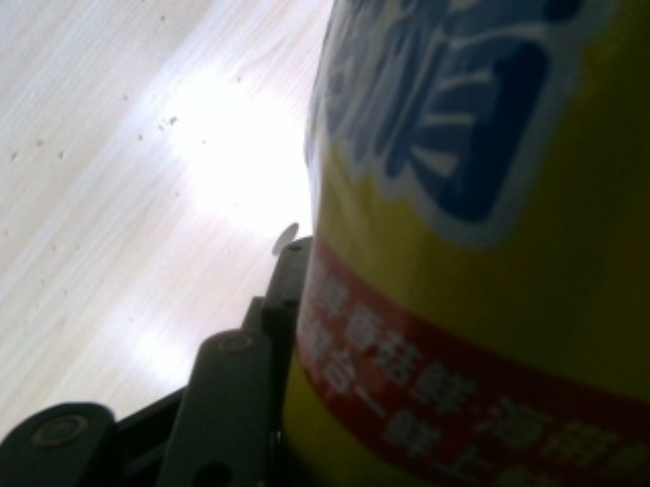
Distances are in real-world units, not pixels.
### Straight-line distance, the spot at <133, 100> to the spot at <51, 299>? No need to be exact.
15 centimeters.

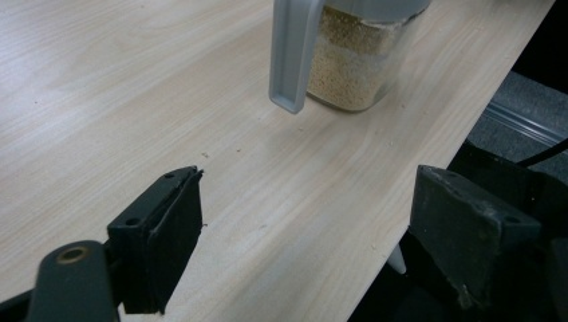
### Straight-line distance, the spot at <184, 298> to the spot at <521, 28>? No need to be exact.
36 centimeters.

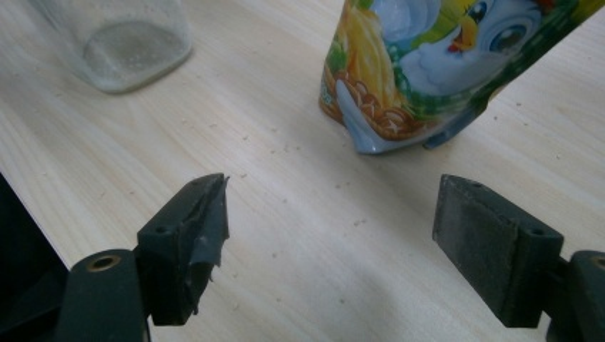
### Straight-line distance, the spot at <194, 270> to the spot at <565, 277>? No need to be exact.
8 centimeters.

